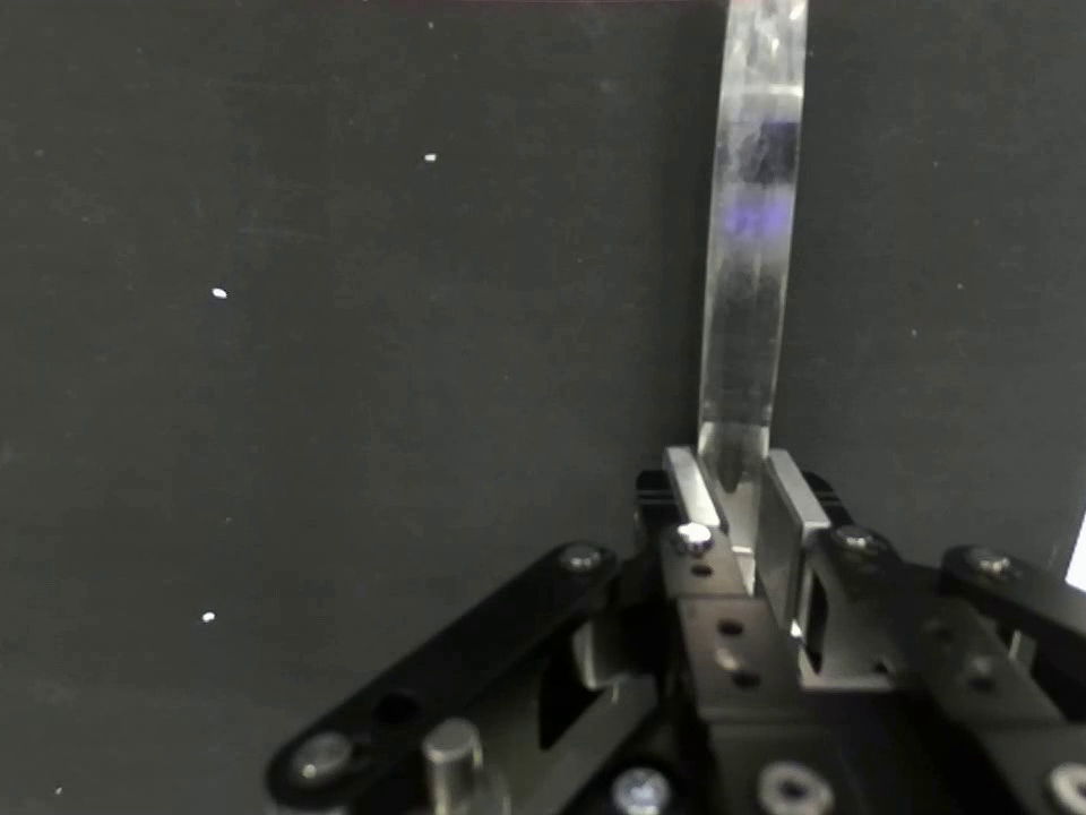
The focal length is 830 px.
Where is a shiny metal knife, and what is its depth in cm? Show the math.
Location: (749, 294)
Opposite edges: (706, 286), (786, 293)
Size in the image = sqrt((786 - 706)**2 + (293 - 286)**2) = 80 px
Actual size ~ 1.5 cm
Distance from the camera = focal length * actual size / size in the image = 830 * 1.5 / 80 = 15.6 cm
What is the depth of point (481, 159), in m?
0.173
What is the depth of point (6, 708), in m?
0.221
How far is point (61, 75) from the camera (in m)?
0.172
